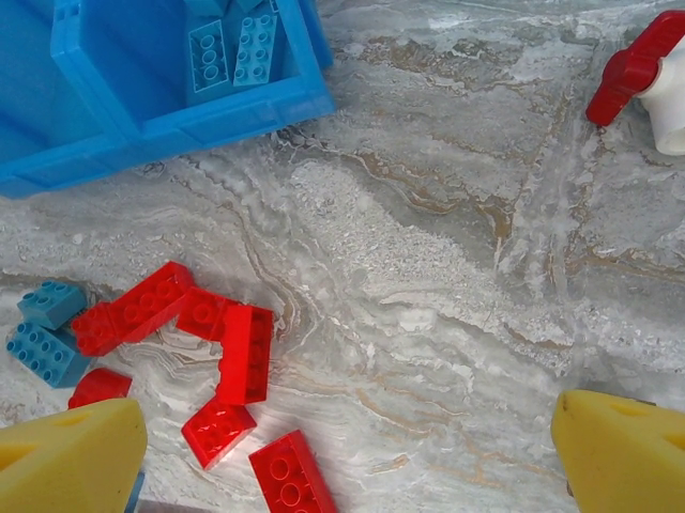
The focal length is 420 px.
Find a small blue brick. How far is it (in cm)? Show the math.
Location: (56, 301)
Opposite edges: (27, 321), (78, 287)
Apparent size = sqrt((78 - 27)^2 + (321 - 287)^2) = 61 px
Actual size ≈ 4.6 cm
Depth = focal length * actual size / apparent size = 420 * 4.6 / 61 = 31.7 cm
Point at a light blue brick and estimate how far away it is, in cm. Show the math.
Location: (262, 37)
Opposite edges: (239, 48), (283, 54)
Apparent size = sqrt((283 - 239)^2 + (54 - 48)^2) = 44 px
Actual size ≈ 3.7 cm
Depth = focal length * actual size / apparent size = 420 * 3.7 / 44 = 35.3 cm
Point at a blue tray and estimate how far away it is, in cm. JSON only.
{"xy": [103, 96], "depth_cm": 28.5}
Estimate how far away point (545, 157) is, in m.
0.281
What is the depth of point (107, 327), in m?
0.319
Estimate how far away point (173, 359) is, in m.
0.318
